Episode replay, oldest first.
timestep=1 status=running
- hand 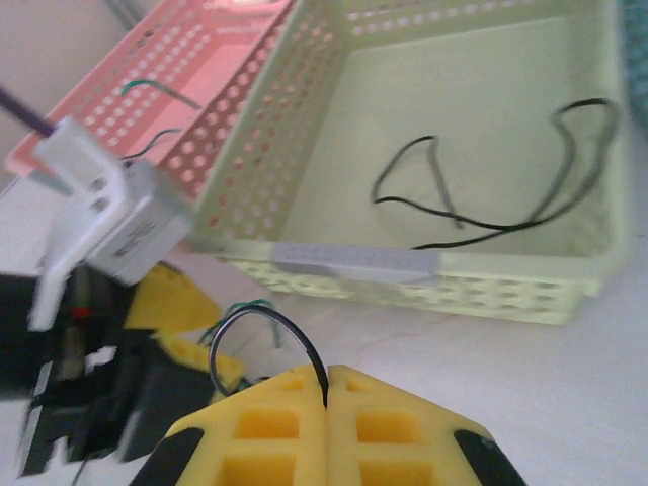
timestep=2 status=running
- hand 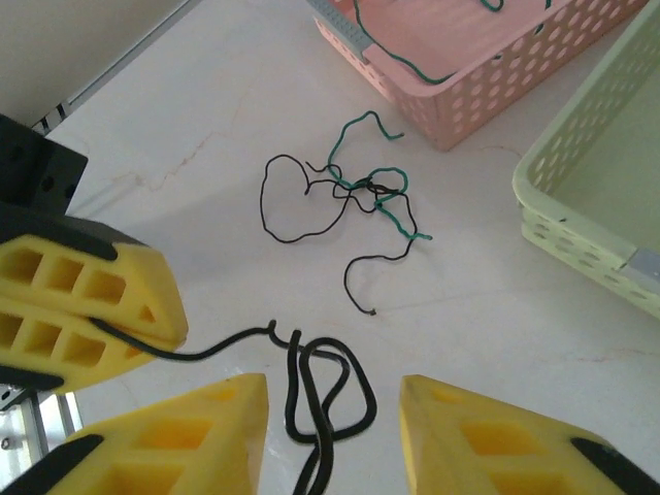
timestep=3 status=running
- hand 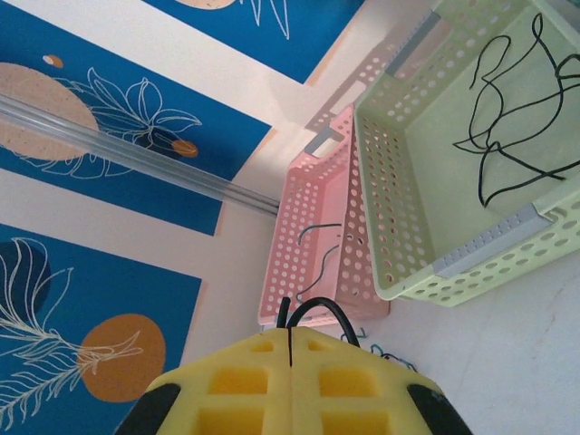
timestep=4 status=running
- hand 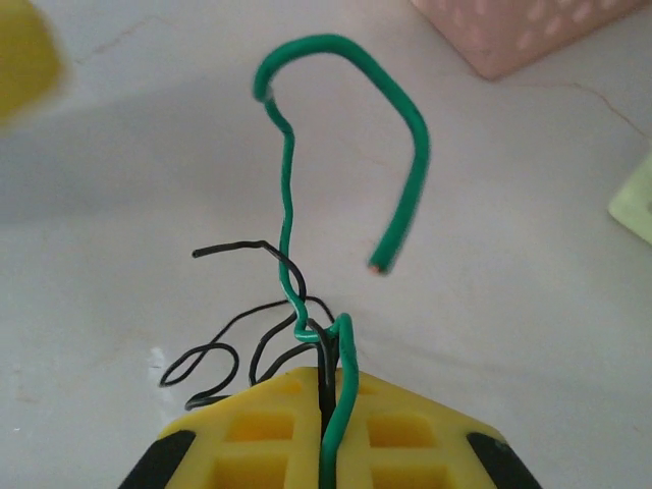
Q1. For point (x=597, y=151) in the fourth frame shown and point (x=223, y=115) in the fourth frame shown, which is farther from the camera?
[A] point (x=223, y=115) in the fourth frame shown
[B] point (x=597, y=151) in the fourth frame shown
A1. [A] point (x=223, y=115) in the fourth frame shown

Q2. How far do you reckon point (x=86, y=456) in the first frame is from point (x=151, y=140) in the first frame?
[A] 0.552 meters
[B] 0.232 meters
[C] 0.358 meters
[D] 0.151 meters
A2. [C] 0.358 meters

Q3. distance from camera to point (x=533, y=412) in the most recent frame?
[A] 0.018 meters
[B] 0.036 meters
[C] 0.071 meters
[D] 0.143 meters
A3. [D] 0.143 meters

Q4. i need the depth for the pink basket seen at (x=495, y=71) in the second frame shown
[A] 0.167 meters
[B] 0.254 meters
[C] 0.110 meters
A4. [B] 0.254 meters

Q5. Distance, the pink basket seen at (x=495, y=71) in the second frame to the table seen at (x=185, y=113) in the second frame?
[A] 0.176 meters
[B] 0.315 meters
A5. [B] 0.315 meters

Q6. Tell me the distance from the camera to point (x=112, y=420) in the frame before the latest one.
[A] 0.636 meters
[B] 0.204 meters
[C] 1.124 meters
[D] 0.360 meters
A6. [A] 0.636 meters

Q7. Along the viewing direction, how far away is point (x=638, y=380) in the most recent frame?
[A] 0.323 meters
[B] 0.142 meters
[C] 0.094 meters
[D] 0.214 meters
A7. [B] 0.142 meters

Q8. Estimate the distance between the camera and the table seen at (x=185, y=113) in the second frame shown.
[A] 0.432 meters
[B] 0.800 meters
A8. [A] 0.432 meters

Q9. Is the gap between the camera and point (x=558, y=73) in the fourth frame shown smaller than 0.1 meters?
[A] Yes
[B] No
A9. [B] No

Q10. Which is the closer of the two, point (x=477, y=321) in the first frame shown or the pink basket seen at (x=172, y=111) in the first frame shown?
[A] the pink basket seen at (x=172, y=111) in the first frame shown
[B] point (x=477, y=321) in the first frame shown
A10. [B] point (x=477, y=321) in the first frame shown

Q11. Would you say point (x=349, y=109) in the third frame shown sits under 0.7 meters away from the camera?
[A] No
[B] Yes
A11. [B] Yes

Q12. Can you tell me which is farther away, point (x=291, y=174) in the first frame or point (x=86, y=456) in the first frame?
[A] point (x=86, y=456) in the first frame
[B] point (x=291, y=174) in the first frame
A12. [B] point (x=291, y=174) in the first frame

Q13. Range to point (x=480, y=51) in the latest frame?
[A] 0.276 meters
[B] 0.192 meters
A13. [B] 0.192 meters

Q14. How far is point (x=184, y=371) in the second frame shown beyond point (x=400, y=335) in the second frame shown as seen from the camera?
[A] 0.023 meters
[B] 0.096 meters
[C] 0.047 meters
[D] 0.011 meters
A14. [C] 0.047 meters

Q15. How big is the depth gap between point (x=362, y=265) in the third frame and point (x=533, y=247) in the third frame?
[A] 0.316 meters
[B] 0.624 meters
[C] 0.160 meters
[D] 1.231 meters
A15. [C] 0.160 meters

